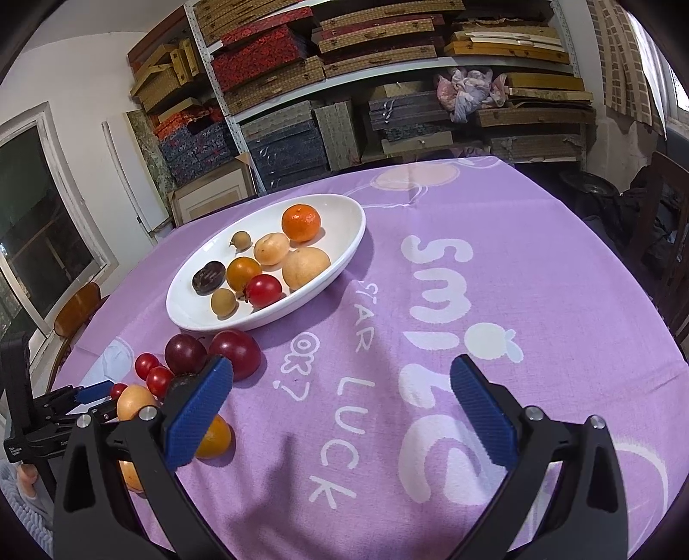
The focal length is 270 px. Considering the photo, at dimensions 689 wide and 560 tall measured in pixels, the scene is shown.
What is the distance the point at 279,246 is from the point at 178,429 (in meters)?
0.240

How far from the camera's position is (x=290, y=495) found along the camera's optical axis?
115mm

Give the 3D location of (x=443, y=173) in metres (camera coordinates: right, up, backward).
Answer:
(0.182, 0.195, -0.413)

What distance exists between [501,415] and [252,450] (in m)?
0.152

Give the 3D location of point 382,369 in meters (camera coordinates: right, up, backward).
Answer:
(0.026, -0.054, -0.160)

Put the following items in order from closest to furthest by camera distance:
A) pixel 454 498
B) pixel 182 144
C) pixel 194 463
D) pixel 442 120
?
pixel 454 498, pixel 194 463, pixel 442 120, pixel 182 144

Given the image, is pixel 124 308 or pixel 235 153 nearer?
pixel 124 308

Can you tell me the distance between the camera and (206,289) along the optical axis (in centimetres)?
29.6

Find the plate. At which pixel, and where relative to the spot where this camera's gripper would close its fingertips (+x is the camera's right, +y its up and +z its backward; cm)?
(193, 306), offset (-17.6, 1.0, -15.1)

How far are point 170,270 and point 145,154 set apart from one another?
4.708 feet

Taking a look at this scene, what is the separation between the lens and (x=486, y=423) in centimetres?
7.2

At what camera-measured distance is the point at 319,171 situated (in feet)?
4.312

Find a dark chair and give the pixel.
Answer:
(663, 224)

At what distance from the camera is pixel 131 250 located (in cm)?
118.4

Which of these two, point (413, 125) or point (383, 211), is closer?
point (383, 211)

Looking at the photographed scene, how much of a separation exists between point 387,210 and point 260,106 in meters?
1.182

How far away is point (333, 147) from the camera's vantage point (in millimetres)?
1224

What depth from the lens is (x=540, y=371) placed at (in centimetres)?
12.7

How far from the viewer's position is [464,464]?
0.096 meters
